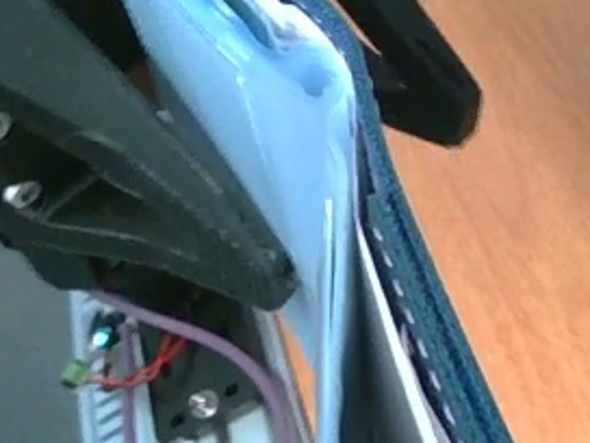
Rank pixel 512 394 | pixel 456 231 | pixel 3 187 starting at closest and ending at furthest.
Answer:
pixel 3 187 → pixel 512 394 → pixel 456 231

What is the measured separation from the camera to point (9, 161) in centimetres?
17.0

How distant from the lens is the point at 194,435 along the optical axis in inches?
17.57

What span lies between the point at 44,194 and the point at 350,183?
110 millimetres

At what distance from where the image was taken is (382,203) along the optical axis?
0.084m

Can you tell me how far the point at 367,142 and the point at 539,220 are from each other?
1.120 ft

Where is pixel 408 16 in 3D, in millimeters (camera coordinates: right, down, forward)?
(22, -39, 163)

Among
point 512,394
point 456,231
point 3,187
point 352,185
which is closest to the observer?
point 352,185

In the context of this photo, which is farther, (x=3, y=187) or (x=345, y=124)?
(x=3, y=187)

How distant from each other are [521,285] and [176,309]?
0.189m

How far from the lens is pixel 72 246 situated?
0.581 ft

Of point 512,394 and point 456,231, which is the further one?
point 456,231

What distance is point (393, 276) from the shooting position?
0.083 m

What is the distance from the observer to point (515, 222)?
0.416 metres

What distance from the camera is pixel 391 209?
0.277 ft

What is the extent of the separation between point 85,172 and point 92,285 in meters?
0.264

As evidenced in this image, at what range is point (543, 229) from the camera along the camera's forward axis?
0.406m

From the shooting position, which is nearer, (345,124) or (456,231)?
(345,124)

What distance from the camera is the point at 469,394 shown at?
80mm

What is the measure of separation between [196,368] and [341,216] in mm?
389

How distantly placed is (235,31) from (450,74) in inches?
2.66

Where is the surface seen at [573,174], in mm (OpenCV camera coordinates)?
(136, -23, 412)

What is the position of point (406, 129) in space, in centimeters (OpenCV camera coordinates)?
(2.4, -2.0, 18.1)
